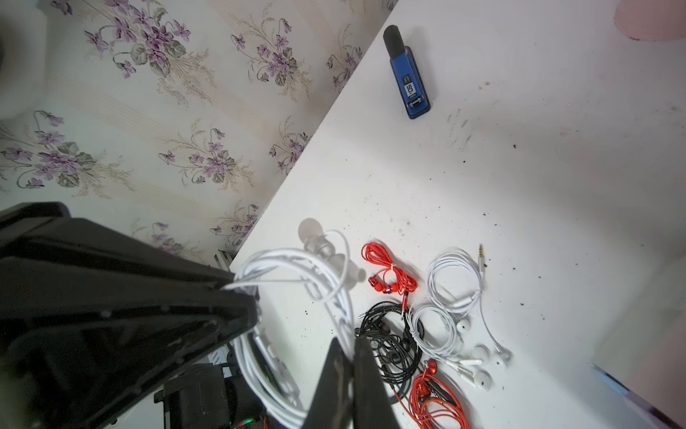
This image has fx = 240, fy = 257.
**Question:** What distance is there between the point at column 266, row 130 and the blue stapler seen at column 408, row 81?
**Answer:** 31.0 cm

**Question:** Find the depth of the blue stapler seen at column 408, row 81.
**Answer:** 37.9 cm

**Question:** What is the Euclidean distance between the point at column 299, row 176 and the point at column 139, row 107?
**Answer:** 27.7 cm

